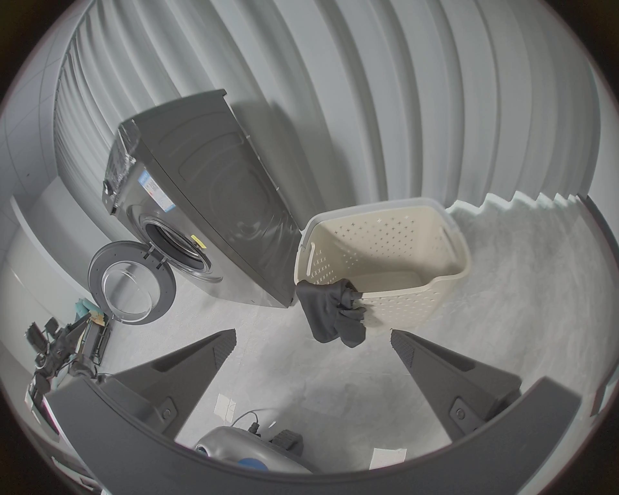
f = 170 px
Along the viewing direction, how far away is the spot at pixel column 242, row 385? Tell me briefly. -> 22.0 in from the camera.
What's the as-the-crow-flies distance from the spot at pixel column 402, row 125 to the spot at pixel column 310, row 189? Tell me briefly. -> Close to 20.6 in.
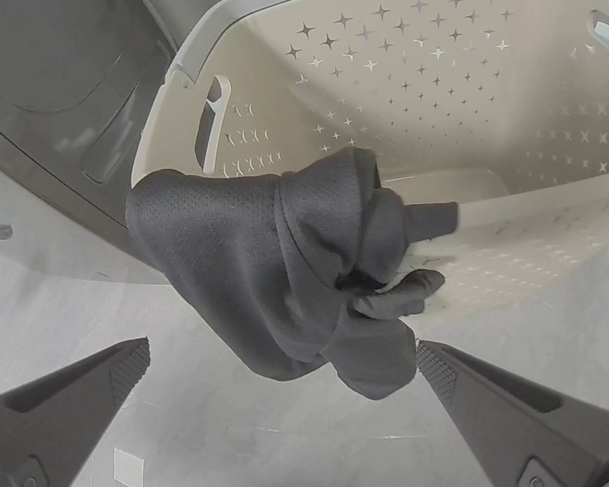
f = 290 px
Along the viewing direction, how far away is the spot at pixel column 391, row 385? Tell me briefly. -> 9.0 in from the camera.
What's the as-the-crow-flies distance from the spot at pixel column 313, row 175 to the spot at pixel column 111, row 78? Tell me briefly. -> Close to 15.7 in.
